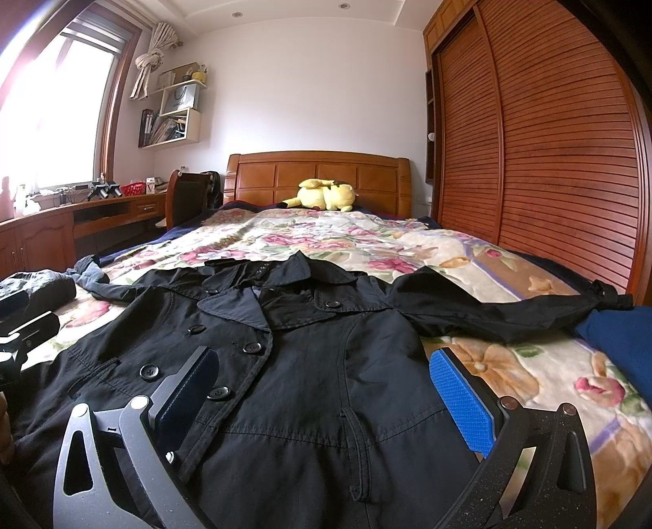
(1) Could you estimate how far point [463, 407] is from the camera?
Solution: about 3.1 in
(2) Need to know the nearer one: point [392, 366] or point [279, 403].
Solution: point [279, 403]
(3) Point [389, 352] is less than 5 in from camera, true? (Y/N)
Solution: N
